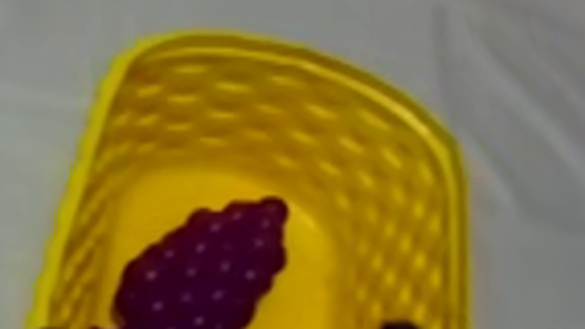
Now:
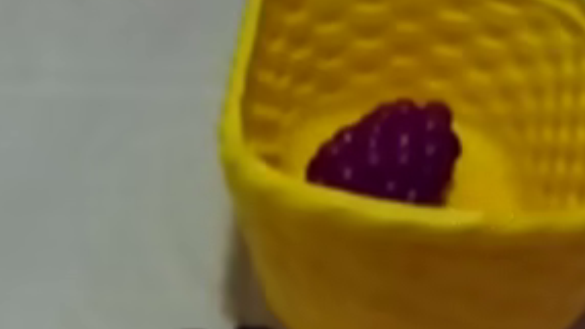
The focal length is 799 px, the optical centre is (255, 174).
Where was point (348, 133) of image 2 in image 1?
[171, 247]
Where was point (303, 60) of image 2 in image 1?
[151, 124]
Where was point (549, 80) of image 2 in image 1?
[394, 204]
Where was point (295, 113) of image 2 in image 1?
[134, 167]
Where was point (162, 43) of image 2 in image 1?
[20, 21]
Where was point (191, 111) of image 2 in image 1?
[32, 129]
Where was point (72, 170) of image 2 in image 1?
out of view
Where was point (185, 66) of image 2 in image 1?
[37, 60]
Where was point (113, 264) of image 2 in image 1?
out of view
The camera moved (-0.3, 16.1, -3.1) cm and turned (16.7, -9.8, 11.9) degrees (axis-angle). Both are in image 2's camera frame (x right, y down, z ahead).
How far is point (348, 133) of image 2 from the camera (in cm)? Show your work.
Same point in image 1: (171, 247)
Lens distortion: small
Without the rotation = (171, 247) rotated by (-16.7, 9.8, -11.9) degrees = (351, 497)
Parallax in y = 497 - 133 = 364 px
Pixels from centre = 497 - 174 = 323 px
Depth = (focal length × move down - pixels from centre × move ahead) / parallax = (799 × 16.1 - 323 × (-3.1)) / 364 = (12863.9 - (-1001.3)) / 364 = 13865.2 / 364 = 38.1 cm
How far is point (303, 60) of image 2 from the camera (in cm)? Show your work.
Same point in image 1: (151, 124)
Lens distortion: small
Without the rotation = (151, 124) rotated by (-16.7, 9.8, -11.9) degrees = (304, 367)
Parallax in y = 367 - 60 = 307 px
Pixels from centre = 367 - 174 = 193 px
Depth = (focal length × move down - pixels from centre × move ahead) / parallax = (799 × 16.1 - 193 × (-3.1)) / 307 = (12863.9 - (-598.3)) / 307 = 13462.2 / 307 = 43.9 cm
